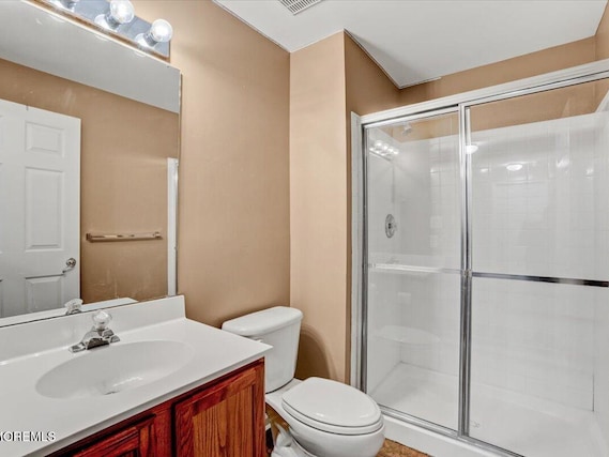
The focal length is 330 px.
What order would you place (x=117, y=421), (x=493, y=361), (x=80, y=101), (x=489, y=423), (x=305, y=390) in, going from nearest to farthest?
1. (x=117, y=421)
2. (x=80, y=101)
3. (x=305, y=390)
4. (x=489, y=423)
5. (x=493, y=361)

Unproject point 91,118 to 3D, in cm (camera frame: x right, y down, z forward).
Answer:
(-82, -42, 124)

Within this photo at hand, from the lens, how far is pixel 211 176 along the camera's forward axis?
5.52 feet

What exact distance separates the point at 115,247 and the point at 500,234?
7.48 ft

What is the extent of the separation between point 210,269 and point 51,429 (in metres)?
1.01

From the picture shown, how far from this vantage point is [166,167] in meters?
1.47

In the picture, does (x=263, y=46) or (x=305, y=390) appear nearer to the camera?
(x=305, y=390)

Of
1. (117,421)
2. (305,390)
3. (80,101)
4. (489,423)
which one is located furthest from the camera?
(489,423)

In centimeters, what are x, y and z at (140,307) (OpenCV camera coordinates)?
(-69, 34, 137)

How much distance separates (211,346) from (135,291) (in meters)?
0.44

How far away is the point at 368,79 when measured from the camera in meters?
2.30

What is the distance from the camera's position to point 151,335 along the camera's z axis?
4.28ft

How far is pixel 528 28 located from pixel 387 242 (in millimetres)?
1519

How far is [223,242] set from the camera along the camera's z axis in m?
1.75

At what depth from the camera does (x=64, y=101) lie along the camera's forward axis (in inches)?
45.7

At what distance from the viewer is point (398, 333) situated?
2.44 m

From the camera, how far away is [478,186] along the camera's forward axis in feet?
7.23

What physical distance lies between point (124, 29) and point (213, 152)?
0.62 meters

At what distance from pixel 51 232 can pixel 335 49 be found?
5.84ft

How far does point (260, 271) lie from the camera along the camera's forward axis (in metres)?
1.97

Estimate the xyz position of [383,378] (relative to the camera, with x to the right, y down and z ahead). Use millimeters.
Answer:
(551, 1049, 2342)

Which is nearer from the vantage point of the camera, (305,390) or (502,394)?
(305,390)

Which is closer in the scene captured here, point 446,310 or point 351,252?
point 351,252
